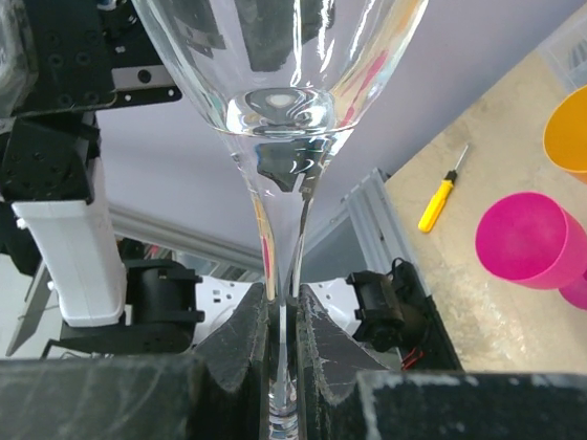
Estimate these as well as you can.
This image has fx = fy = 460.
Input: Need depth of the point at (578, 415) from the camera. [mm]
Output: 31
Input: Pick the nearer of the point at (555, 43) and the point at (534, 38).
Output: point at (555, 43)
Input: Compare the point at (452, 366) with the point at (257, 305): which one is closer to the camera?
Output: point at (257, 305)
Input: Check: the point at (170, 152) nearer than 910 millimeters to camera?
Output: Yes.
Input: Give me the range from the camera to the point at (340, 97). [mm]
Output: 90
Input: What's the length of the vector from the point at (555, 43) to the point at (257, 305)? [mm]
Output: 619
